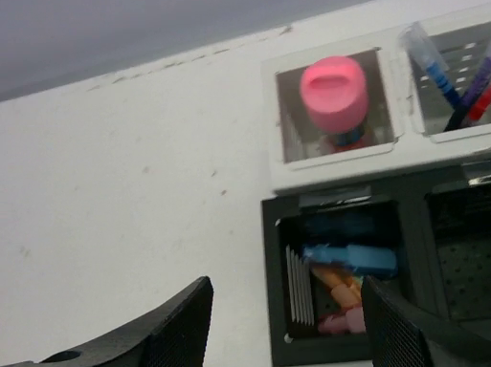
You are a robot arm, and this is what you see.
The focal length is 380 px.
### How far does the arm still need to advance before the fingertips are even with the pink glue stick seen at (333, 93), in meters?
Approx. 0.135 metres.

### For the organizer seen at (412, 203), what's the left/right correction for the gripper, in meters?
Right by 0.074 metres.

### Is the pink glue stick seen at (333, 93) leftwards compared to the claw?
No.

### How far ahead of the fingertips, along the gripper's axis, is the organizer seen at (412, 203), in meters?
Approx. 0.074 metres.

